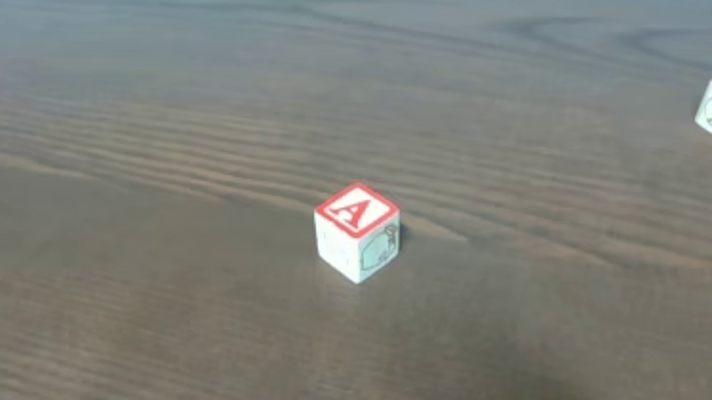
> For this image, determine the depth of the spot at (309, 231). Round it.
The camera is 33 centimetres from the spot at (309, 231).
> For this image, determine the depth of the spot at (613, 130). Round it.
The camera is 39 centimetres from the spot at (613, 130).
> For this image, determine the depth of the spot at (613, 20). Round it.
The camera is 50 centimetres from the spot at (613, 20).
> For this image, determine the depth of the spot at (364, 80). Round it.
The camera is 44 centimetres from the spot at (364, 80).
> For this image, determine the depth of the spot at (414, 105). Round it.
The camera is 41 centimetres from the spot at (414, 105).
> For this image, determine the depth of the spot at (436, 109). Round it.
The camera is 41 centimetres from the spot at (436, 109).
